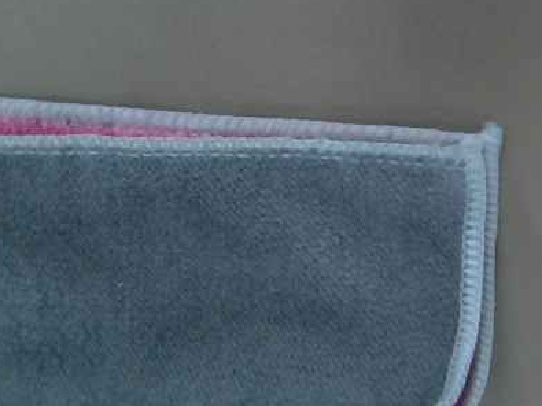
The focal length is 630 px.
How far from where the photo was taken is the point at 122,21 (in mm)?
189

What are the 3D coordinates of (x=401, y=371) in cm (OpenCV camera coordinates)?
(3.7, 4.8, 18.1)

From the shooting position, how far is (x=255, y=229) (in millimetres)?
186

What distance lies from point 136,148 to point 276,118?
1.66 inches

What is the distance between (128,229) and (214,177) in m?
0.032

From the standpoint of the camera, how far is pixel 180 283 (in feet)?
0.640

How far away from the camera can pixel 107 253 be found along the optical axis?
198 mm

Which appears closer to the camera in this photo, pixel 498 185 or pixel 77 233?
pixel 498 185

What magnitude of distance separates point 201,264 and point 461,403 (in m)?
0.084

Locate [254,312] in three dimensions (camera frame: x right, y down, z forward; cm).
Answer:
(-0.5, 3.2, 19.0)

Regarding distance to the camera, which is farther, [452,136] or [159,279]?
[159,279]

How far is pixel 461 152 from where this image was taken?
6.86 inches

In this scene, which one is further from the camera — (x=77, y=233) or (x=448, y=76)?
(x=77, y=233)

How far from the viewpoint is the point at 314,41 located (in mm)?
179

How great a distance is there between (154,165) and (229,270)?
3.8 cm

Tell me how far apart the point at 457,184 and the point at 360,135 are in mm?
31

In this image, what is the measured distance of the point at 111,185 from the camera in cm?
19.3

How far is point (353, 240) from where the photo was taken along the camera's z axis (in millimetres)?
181

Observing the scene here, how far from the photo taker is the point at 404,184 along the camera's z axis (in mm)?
176

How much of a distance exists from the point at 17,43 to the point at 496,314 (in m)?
0.167

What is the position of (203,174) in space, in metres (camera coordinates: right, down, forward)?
(-0.019, -0.008, 0.187)
